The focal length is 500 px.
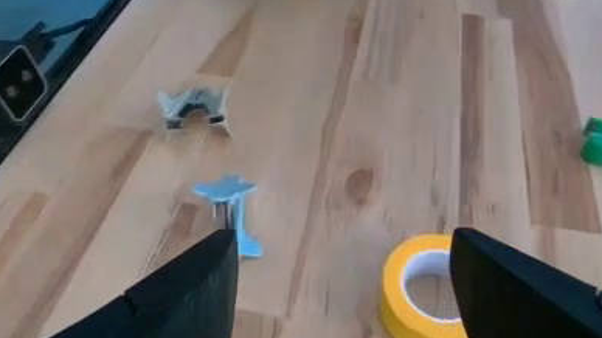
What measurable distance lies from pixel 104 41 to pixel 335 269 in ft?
0.994

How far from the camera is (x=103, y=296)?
29.1 cm

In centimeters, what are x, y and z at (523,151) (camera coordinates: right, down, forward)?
(15.9, -1.3, 35.7)

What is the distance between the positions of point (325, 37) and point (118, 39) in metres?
0.186

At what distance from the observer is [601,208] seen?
0.324 m

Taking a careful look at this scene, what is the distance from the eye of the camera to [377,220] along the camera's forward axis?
0.321 meters

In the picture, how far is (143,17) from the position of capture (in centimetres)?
47.1

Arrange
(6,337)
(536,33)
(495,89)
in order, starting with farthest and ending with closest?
(536,33), (495,89), (6,337)

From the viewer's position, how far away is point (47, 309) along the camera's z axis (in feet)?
0.943

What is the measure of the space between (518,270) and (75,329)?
0.220 ft

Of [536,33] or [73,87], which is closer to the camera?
[73,87]

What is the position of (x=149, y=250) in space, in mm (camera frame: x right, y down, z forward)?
(-93, 50, 311)

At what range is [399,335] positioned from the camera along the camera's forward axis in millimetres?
265

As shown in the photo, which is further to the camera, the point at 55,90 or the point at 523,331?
the point at 55,90

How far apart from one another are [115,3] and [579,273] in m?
0.455

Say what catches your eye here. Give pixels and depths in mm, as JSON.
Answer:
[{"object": "yellow roll", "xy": [429, 293], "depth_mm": 288}]

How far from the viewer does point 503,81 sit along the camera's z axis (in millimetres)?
405

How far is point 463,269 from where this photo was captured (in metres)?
0.099
